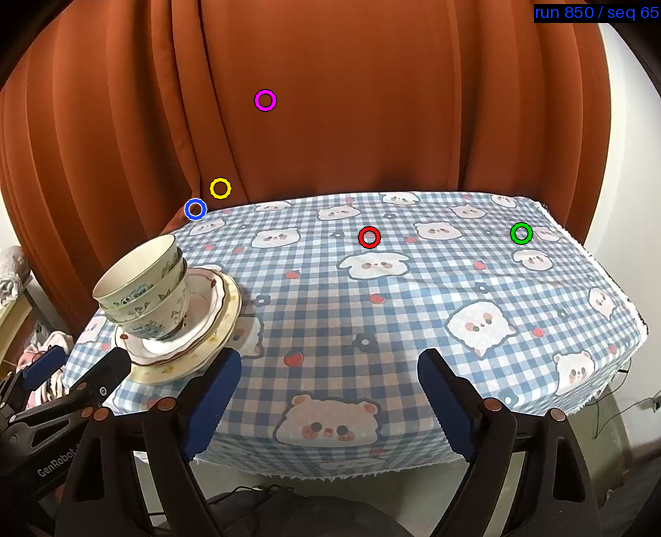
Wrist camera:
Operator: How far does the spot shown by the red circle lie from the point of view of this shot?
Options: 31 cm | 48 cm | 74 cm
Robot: 48 cm
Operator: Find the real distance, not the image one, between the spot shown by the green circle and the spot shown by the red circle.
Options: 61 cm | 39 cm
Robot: 39 cm
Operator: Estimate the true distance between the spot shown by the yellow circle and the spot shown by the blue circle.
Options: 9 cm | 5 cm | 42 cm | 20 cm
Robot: 9 cm
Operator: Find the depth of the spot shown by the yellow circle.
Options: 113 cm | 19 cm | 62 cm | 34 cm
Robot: 62 cm
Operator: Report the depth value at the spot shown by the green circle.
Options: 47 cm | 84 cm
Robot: 47 cm
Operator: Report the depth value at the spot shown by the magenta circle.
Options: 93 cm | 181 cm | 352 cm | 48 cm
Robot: 48 cm
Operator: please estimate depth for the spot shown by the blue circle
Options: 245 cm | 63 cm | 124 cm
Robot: 63 cm
